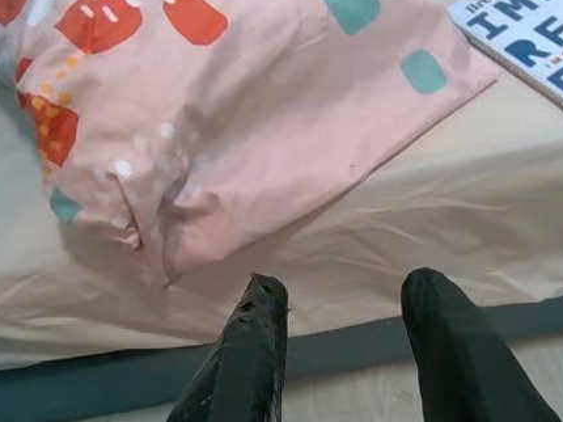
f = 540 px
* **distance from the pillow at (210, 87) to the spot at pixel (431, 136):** 238 mm
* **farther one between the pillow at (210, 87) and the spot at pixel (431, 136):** the spot at pixel (431, 136)
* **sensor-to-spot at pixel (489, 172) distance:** 541 mm
